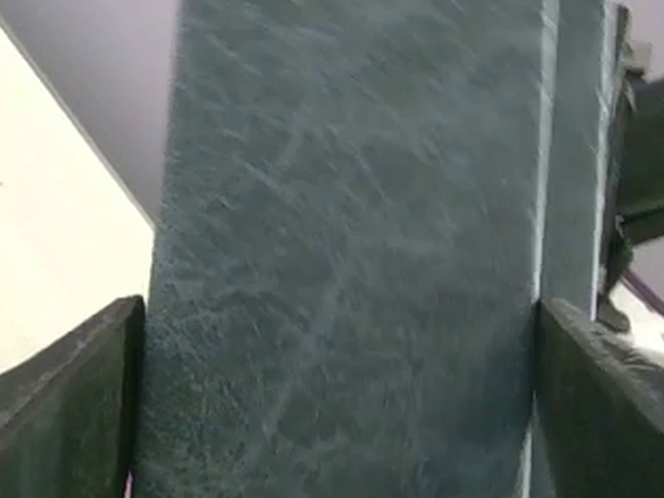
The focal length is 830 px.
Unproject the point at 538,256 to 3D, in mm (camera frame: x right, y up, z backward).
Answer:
(35, -1, -138)

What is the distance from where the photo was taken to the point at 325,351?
0.433 ft

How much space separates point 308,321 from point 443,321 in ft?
0.072

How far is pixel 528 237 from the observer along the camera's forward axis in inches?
5.37

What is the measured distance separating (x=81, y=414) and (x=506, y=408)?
6.6 cm

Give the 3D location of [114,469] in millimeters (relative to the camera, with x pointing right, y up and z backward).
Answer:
(-33, -34, -127)

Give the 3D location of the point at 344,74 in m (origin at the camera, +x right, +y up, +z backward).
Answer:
(0.002, 0.028, -0.133)

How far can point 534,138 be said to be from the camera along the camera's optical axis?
138 millimetres

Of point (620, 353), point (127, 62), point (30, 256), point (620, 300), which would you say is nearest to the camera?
point (620, 353)

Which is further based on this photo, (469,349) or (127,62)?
(127,62)

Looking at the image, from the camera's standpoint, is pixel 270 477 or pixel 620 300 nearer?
pixel 270 477

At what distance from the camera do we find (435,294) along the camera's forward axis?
0.134m

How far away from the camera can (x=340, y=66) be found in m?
0.133

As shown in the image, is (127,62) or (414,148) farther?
(127,62)

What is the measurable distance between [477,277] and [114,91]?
0.687 metres

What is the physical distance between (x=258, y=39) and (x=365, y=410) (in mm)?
62

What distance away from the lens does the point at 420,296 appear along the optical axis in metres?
0.134

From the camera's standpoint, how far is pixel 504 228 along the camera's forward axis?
136mm

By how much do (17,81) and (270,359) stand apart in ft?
1.965

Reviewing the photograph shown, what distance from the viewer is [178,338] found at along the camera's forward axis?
13.0cm

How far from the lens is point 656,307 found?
45.2cm

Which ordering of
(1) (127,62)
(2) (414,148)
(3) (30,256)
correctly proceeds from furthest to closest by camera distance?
(1) (127,62), (3) (30,256), (2) (414,148)

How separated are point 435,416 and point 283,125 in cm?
5.3
